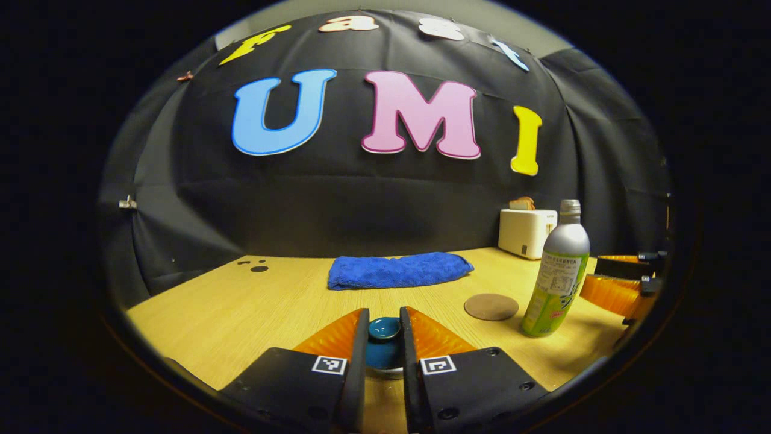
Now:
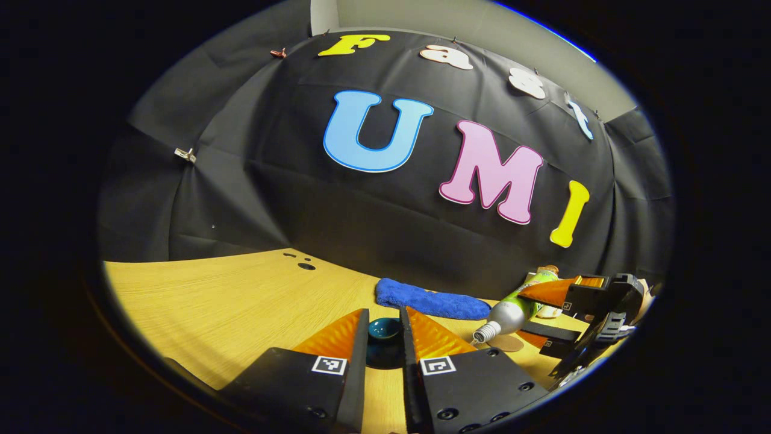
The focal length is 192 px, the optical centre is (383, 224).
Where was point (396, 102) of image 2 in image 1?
[295, 77]
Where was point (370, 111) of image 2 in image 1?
[270, 95]
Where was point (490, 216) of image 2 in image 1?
[431, 159]
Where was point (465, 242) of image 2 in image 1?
[413, 193]
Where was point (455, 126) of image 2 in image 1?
[363, 79]
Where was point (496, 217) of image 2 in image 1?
[439, 158]
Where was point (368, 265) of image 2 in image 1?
[322, 248]
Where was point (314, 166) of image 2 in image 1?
[233, 167]
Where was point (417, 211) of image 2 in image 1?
[347, 175]
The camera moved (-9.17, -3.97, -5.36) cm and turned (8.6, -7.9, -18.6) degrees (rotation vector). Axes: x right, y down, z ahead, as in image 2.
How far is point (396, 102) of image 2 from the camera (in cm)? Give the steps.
In image 1: (295, 77)
Lens distortion: too large to triangulate
Depth ≈ 55.2 cm
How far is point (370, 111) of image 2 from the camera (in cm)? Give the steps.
In image 1: (270, 95)
Lens distortion: too large to triangulate
Depth ≈ 55.8 cm
